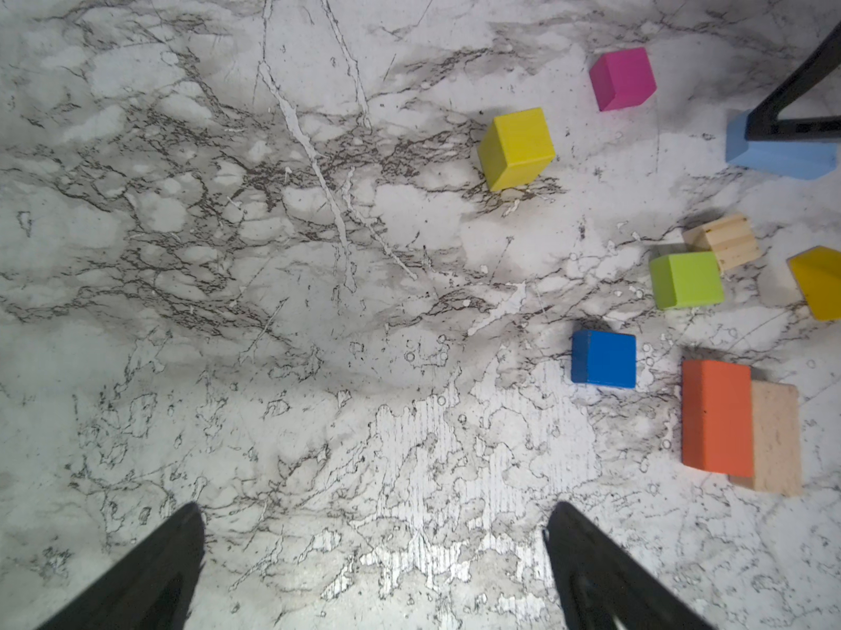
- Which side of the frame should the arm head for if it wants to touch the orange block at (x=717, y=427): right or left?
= right
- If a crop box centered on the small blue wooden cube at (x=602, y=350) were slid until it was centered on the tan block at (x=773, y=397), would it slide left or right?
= right
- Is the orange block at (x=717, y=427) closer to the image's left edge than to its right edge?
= no
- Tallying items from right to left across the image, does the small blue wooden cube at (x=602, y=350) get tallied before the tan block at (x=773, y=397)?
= no
